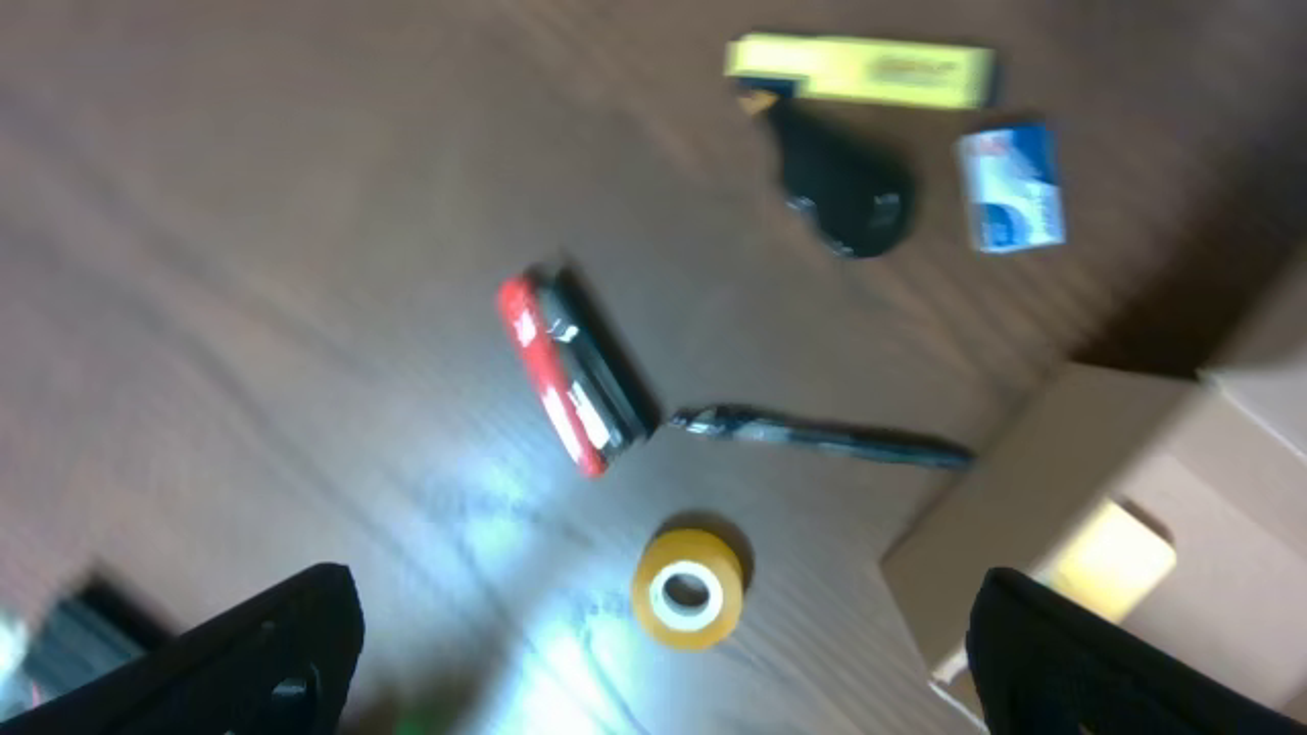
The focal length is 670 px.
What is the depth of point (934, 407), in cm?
32.0
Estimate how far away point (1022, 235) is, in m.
0.293
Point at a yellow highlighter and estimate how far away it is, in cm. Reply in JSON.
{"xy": [819, 68], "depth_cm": 29.6}
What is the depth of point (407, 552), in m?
0.363
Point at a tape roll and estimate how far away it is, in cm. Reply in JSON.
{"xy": [687, 584], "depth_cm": 34.2}
